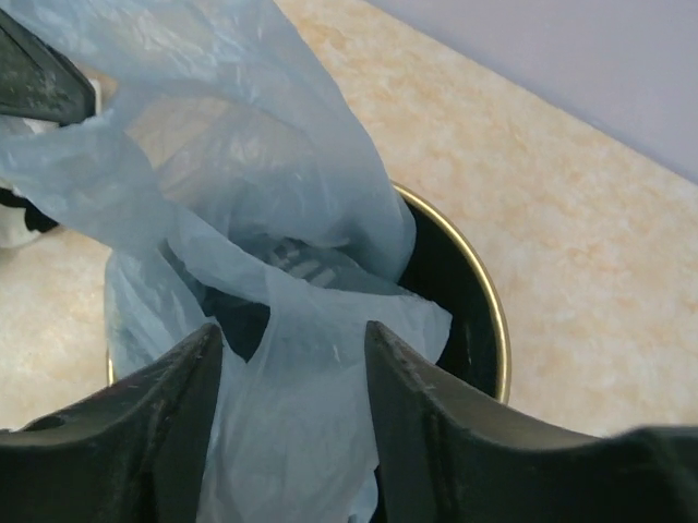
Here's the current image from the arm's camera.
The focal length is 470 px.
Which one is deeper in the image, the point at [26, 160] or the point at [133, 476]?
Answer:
The point at [26, 160] is the farther one.
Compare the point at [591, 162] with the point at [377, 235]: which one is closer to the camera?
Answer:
The point at [377, 235] sits closer.
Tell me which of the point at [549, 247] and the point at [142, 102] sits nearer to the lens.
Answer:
Pretty sure it's the point at [142, 102].
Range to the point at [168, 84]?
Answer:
Its depth is about 163 millimetres.
